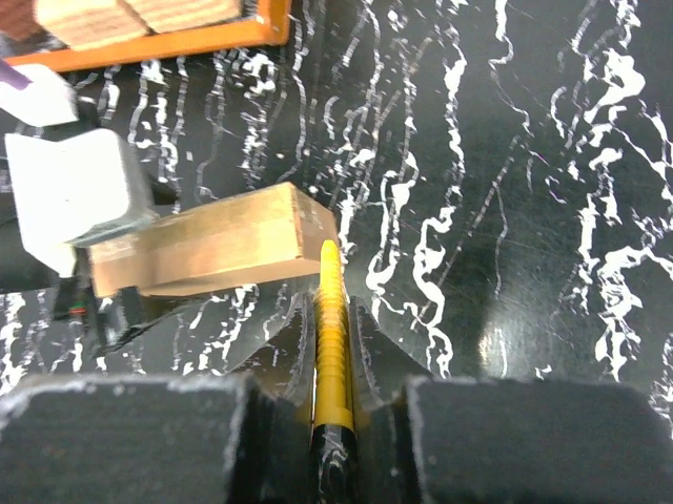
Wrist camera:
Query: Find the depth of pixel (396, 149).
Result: 357 mm
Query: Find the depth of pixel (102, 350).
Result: 251 mm
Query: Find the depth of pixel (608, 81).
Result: 314 mm
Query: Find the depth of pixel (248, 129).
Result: 402 mm
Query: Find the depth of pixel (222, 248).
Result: 291 mm
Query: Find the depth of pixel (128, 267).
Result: 314 mm
